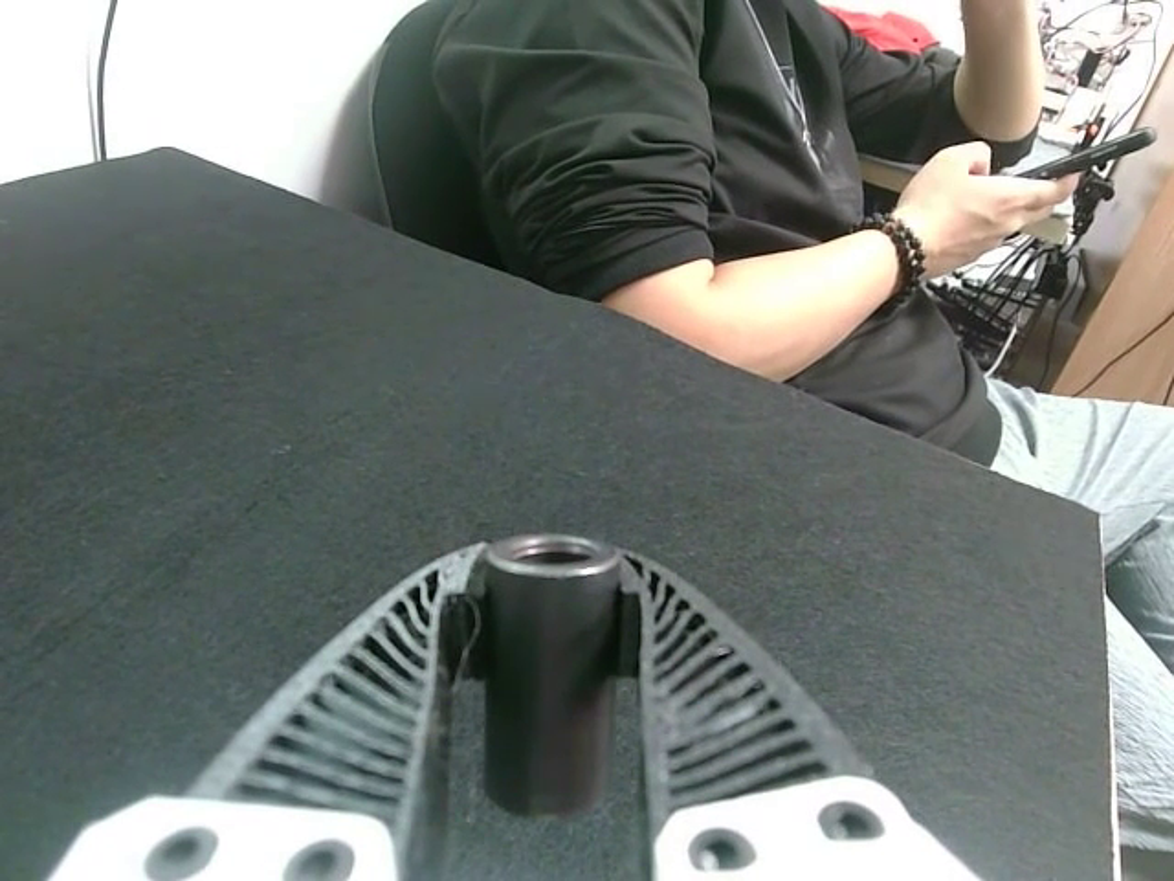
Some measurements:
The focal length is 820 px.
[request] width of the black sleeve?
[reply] approximately 0.8 inches
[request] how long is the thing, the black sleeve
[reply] approximately 1.7 inches
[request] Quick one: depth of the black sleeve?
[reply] approximately 4.8 inches
